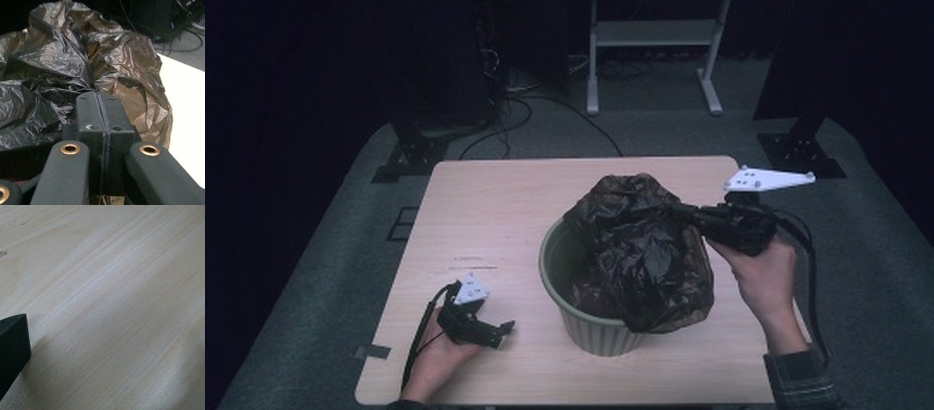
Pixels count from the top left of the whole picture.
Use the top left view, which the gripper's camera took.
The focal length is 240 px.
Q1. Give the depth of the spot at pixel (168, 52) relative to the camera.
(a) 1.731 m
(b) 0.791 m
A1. (a) 1.731 m

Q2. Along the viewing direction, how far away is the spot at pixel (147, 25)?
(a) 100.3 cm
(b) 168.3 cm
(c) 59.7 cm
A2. (b) 168.3 cm

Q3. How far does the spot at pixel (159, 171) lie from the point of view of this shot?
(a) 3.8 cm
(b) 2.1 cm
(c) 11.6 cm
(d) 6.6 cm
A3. (d) 6.6 cm

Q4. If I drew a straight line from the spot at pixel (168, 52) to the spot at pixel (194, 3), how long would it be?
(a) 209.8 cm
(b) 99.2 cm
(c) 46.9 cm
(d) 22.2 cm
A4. (c) 46.9 cm

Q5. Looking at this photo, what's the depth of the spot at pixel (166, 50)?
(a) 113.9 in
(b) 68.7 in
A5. (b) 68.7 in

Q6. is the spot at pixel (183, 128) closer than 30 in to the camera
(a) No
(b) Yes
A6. (b) Yes

